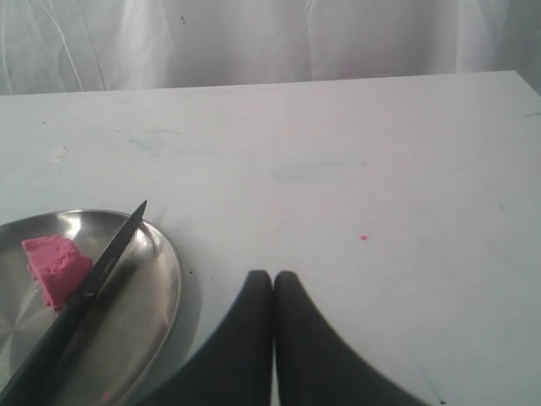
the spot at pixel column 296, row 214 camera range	0.407m
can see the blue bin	false
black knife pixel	column 82, row 294
